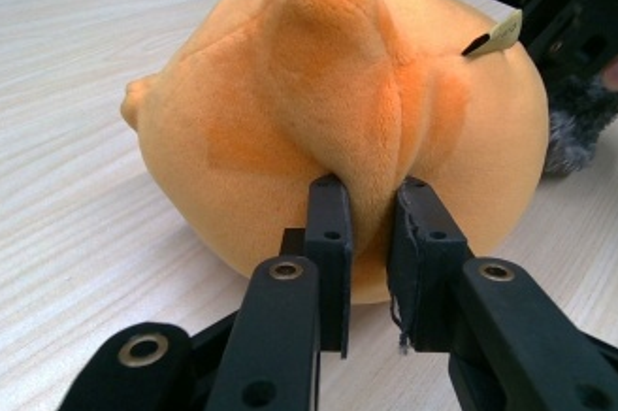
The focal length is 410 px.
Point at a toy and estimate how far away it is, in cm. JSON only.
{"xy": [328, 104], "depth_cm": 8.7}
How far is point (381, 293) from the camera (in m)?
0.106
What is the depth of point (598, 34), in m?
0.162
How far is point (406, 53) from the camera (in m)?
0.090
